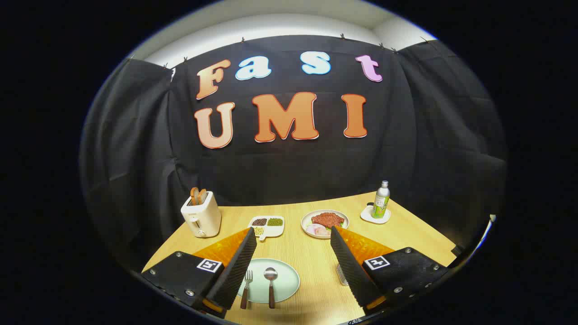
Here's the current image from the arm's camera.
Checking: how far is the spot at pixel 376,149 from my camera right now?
About 0.851m.
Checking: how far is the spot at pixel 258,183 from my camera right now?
About 0.872m.
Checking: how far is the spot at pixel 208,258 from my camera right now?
About 0.072m.
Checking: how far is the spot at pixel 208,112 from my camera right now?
About 0.781m.
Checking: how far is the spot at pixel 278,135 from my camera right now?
About 0.822m.
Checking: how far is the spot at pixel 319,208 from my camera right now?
About 0.713m.
